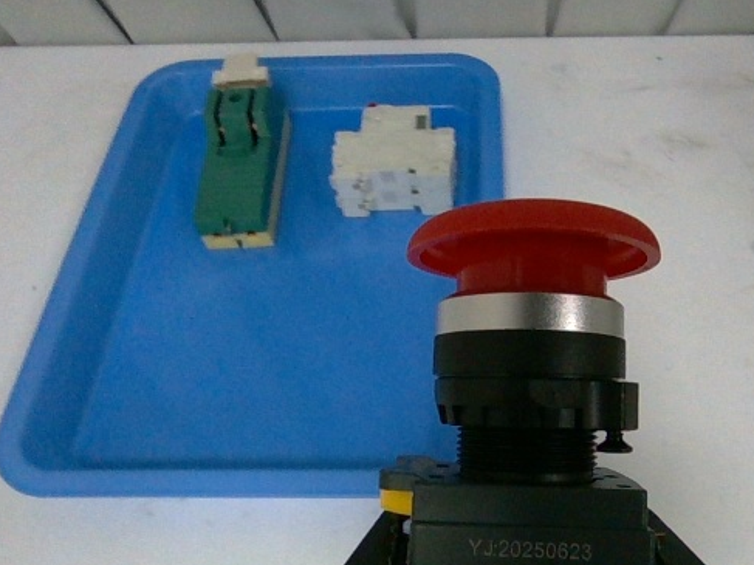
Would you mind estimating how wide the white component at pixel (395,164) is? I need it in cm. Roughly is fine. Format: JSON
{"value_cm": 8}
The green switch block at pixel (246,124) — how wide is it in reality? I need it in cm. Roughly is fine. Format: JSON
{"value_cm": 5}
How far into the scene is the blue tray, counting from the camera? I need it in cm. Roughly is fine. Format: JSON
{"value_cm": 37}
